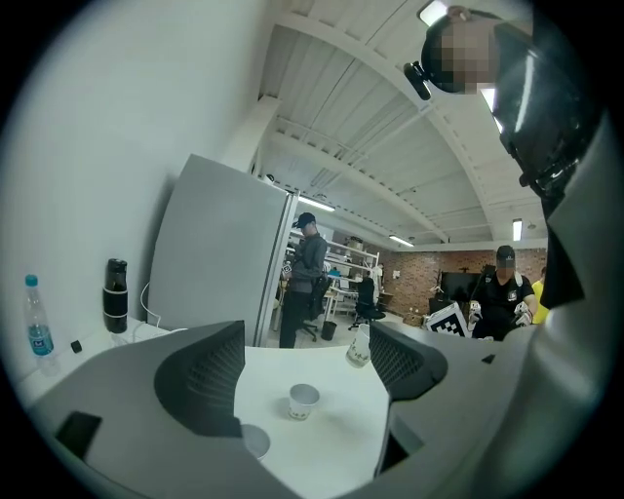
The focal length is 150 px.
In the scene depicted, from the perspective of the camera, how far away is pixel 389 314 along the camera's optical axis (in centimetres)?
439.0

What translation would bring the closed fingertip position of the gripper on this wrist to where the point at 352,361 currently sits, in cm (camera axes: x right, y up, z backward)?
(8.4, -21.0, -17.8)

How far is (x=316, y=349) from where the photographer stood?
659mm

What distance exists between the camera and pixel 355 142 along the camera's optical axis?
5.962 feet

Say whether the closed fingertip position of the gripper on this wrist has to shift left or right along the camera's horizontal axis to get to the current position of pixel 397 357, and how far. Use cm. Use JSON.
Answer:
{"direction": "right", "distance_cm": 3.3}

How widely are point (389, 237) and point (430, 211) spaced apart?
153.8 cm

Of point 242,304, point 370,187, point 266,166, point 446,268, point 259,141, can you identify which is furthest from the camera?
point 446,268

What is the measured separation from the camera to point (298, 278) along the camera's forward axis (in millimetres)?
1309

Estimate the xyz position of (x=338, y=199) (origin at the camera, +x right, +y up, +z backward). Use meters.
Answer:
(0.662, 1.262, -3.619)

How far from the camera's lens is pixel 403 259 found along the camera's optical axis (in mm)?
4583

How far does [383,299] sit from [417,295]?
1.181 metres

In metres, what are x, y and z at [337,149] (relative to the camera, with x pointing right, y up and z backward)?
(0.391, 1.555, -2.037)

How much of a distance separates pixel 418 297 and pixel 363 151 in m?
4.411

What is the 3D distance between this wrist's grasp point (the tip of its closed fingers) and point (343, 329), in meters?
3.235

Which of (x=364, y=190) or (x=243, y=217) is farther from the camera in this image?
(x=364, y=190)

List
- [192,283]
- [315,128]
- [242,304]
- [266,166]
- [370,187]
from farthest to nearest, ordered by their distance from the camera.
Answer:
[266,166] > [370,187] > [315,128] > [242,304] > [192,283]

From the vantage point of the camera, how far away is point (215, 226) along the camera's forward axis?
0.544 m

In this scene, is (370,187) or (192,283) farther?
(370,187)

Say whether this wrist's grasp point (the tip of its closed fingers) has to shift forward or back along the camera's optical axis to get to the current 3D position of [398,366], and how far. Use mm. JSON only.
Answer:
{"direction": "back", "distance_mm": 56}

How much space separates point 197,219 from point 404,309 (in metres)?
5.442

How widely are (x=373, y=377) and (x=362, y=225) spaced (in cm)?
420.8

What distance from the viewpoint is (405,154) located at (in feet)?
5.699

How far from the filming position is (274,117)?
1.425 m

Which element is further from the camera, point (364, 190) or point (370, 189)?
point (364, 190)

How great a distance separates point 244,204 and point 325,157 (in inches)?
81.02

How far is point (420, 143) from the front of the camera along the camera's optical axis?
1.458 metres

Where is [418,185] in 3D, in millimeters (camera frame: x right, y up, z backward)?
(1969, 1174, -2272)
